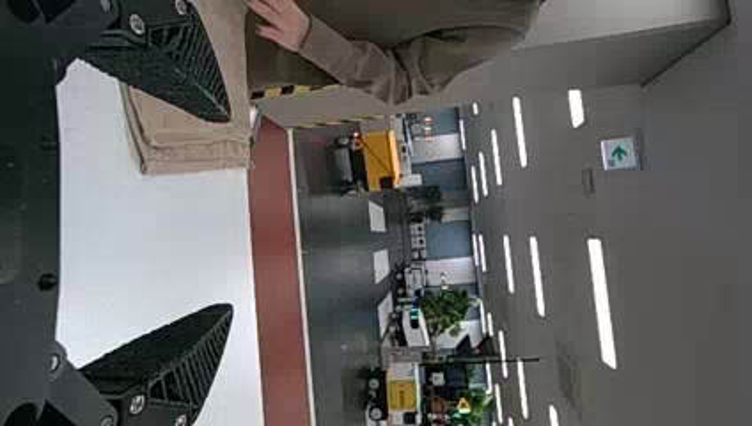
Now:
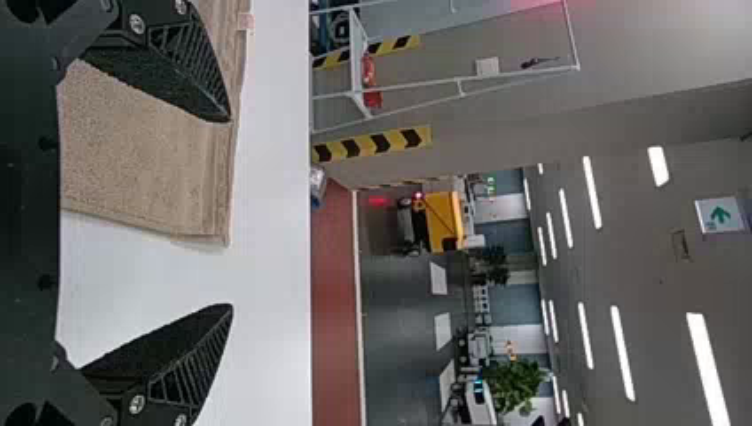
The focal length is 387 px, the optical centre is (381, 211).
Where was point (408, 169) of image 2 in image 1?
[345, 107]
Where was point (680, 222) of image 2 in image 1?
[589, 161]
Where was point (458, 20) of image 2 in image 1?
out of view
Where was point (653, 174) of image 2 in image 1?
[571, 116]
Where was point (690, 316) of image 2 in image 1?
[591, 242]
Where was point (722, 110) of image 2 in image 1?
[627, 58]
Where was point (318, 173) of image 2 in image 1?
[251, 110]
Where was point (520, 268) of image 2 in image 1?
[454, 206]
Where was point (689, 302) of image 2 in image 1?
[591, 230]
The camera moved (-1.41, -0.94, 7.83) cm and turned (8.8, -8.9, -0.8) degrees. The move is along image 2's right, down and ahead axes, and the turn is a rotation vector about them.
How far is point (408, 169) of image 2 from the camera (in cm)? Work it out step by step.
In image 1: (345, 107)
Lens distortion: small
With the camera's turn undone = (345, 107) rotated by (-8.8, 8.9, 0.8) degrees = (407, 169)
Disparity in x = 407 − 408 = -1 px, too small to triangulate
Estimated depth ≈ 268.5 cm
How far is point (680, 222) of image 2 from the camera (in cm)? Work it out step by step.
In image 1: (589, 161)
Lens distortion: small
With the camera's turn undone = (589, 161) rotated by (-8.8, 8.9, 0.8) degrees = (673, 222)
Disparity in x = 673 − 680 = -7 px, too small to triangulate
Estimated depth ≈ 337.9 cm
